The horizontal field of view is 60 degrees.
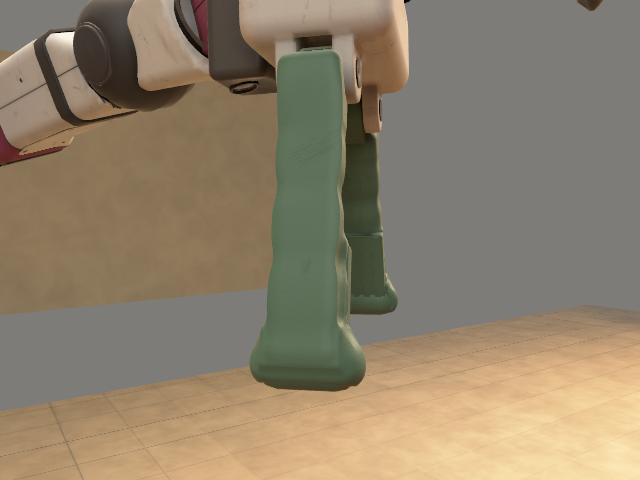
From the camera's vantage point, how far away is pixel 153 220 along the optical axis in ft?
23.949

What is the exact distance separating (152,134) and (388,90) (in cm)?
750.1

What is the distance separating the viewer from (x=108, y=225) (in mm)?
6995

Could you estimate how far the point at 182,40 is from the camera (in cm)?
32.5

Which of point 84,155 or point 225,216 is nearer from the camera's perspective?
point 84,155

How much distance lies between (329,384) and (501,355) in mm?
4266

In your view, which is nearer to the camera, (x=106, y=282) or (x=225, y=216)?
(x=106, y=282)

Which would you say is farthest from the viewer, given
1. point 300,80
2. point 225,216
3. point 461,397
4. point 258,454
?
point 225,216

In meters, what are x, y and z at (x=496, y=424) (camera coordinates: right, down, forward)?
(0.892, 0.932, 2.778)

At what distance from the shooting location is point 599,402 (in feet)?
10.043

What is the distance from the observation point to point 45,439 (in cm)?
271.5

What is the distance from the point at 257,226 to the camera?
812.4 cm

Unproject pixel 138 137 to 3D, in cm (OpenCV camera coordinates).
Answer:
(-236.6, -133.6, 716.7)

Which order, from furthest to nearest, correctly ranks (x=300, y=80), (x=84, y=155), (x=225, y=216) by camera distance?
(x=225, y=216) > (x=84, y=155) > (x=300, y=80)

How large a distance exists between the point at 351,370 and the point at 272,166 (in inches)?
322.89

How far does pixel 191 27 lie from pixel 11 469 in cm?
267.0

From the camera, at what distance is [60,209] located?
669.1cm

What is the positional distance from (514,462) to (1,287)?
6.069 metres

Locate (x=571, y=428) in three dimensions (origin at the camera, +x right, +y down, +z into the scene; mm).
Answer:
(1238, 928, 2706)

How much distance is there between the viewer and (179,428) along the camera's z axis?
281.9 centimetres

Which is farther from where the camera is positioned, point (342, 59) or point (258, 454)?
point (258, 454)

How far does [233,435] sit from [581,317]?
4111 millimetres

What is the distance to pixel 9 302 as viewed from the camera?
21.076 ft
